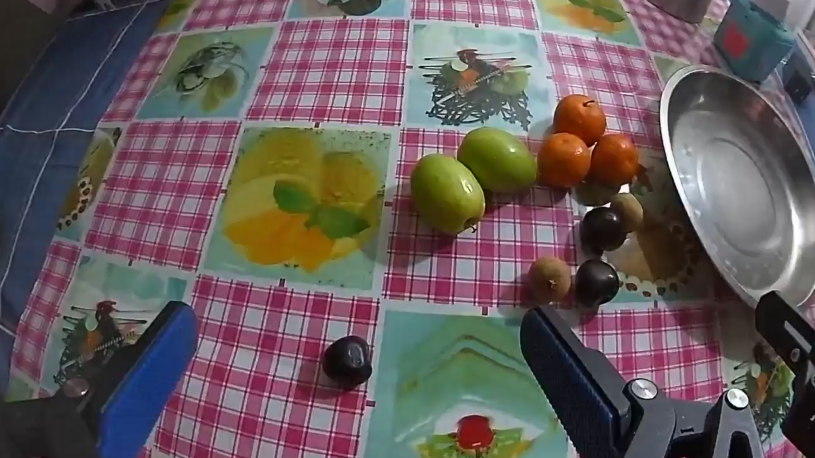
<question>To make the centring error on the small brown fruit at (547, 274) worse, should the camera be rotated left or right?</question>
<answer>Left.</answer>
<question>Which vertical line of a 3x3 composition grid lies farther from the small brown fruit at (547, 274): right or left?</question>
<answer>Left.</answer>
<question>If a waterline drawn on the image rose steadily from its bottom edge, which of the green fruit at (445, 191) or the small brown fruit at (547, 274) would it reach last?</question>
<answer>The green fruit.</answer>
